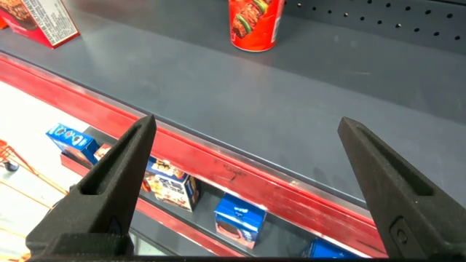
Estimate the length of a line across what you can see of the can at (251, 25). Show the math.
Actual span ≈ 6.3 cm
Edges: (230, 25), (278, 25)
Apparent span = 278 - 230 = 48 px
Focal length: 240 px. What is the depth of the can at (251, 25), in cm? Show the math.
Distance = focal length · actual span / apparent span = 240 · 6.3 / 48 = 31.5 cm
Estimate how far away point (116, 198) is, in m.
0.079
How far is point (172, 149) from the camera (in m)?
0.256
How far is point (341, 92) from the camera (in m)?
0.279
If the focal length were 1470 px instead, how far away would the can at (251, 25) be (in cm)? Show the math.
Distance = focal length · actual span / apparent span = 1470 · 6.3 / 48 = 192.9 cm
